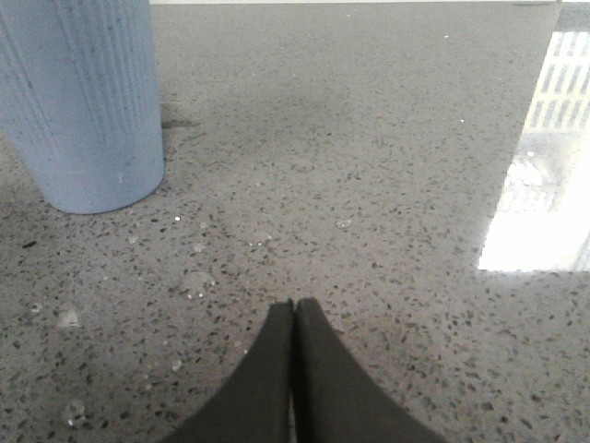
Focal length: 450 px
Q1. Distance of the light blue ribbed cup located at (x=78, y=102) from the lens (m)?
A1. 0.168

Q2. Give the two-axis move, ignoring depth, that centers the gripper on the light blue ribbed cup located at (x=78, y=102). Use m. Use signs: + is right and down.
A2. -0.081, -0.050

